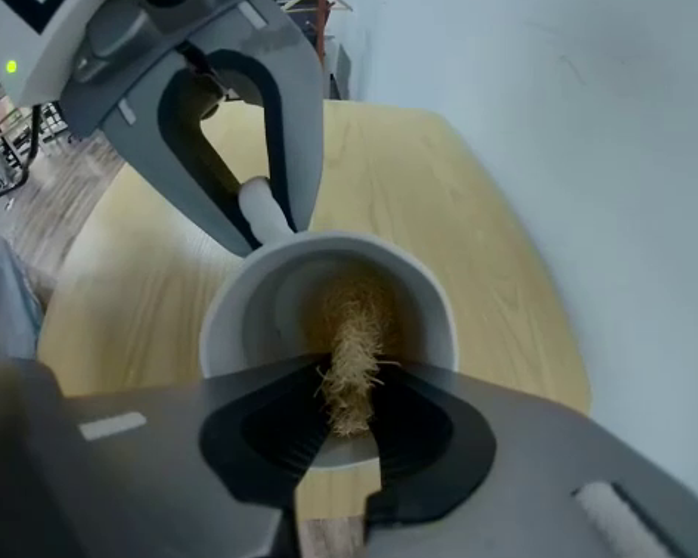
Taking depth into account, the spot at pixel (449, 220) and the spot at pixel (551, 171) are 6.1 inches apart.
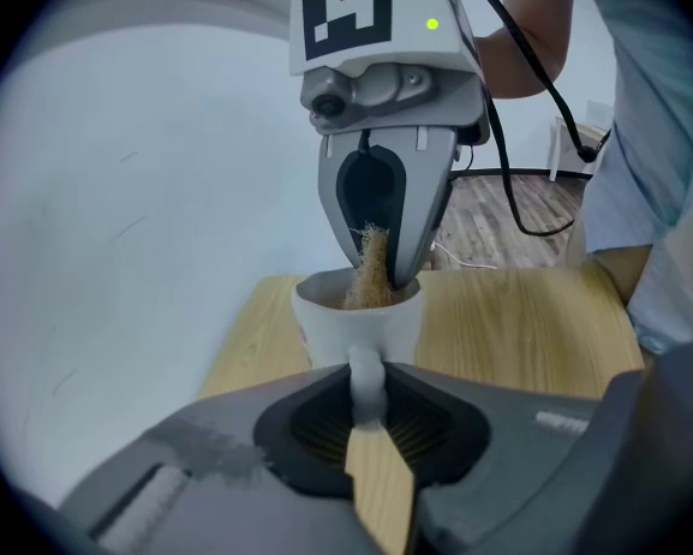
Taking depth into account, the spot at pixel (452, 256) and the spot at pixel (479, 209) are 25.1 inches apart.
